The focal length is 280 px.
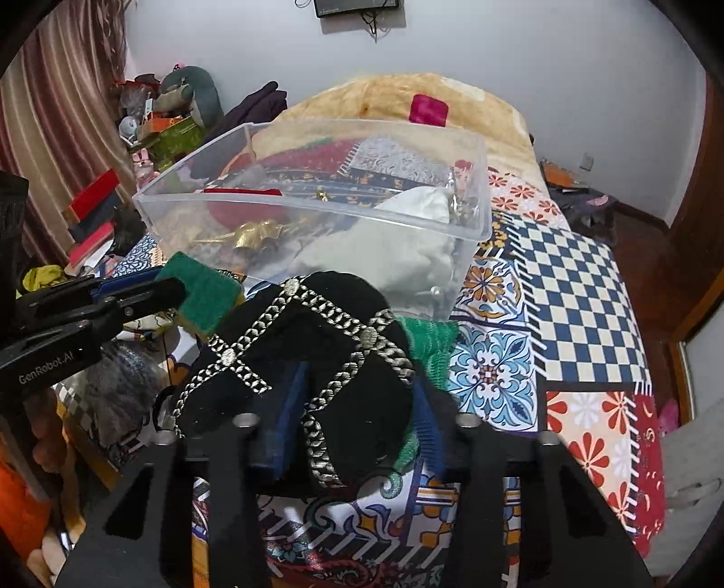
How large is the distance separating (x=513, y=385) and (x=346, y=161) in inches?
9.76

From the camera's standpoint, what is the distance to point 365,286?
5.05 inches

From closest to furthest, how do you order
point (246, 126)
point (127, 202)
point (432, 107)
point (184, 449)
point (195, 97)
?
point (184, 449), point (246, 126), point (432, 107), point (127, 202), point (195, 97)

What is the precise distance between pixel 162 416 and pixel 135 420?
20 millimetres

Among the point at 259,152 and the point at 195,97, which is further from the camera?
the point at 195,97

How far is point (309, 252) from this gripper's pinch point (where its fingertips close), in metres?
0.072

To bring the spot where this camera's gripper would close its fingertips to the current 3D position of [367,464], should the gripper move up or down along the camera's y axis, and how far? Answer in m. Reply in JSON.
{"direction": "down", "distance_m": 0.027}

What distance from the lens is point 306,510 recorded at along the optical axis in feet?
0.335

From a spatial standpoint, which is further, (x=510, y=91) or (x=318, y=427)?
(x=510, y=91)

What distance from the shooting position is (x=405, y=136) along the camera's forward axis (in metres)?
0.221

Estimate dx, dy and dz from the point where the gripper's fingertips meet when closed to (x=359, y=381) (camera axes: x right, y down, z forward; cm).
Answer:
(0.1, -0.4, -2.1)

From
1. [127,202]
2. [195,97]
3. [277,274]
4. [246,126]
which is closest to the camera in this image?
[277,274]

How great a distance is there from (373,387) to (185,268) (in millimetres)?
134

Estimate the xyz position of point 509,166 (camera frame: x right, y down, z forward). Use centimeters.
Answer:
(30.7, -26.2, 44.3)

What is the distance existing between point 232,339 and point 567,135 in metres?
1.706

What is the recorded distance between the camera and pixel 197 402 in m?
0.112

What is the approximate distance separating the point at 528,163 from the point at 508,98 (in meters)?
0.951

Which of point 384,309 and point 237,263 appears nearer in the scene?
point 384,309

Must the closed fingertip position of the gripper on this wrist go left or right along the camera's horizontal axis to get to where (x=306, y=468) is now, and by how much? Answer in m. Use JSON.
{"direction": "left", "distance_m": 0.020}

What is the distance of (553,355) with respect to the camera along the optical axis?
14.4 cm

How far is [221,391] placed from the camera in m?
0.115

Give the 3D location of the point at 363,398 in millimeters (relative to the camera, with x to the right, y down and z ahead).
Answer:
(4, 38, 105)

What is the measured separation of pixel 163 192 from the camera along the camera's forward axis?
19.2 centimetres

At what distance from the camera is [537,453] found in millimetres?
58

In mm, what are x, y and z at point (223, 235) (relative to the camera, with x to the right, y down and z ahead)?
(-87, -43, 170)

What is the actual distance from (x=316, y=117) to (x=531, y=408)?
72.4 cm

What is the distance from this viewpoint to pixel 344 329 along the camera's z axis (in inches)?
4.71
